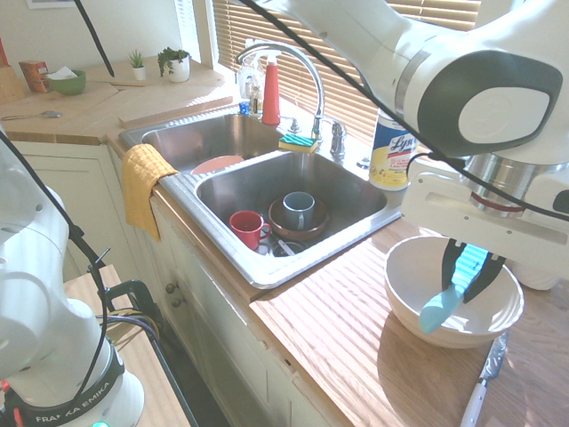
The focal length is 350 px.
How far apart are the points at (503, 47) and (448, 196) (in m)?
0.178
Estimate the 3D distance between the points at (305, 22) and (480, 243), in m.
0.305
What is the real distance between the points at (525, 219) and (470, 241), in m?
0.062
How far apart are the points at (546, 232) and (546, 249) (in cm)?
1.9
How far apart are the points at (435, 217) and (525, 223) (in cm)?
9.1
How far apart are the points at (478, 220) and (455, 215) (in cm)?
2.4
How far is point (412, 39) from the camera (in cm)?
32.3
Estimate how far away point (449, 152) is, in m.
0.295
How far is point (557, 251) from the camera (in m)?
0.355
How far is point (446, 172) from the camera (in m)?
0.401
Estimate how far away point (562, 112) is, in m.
0.286
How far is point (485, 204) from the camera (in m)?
0.366
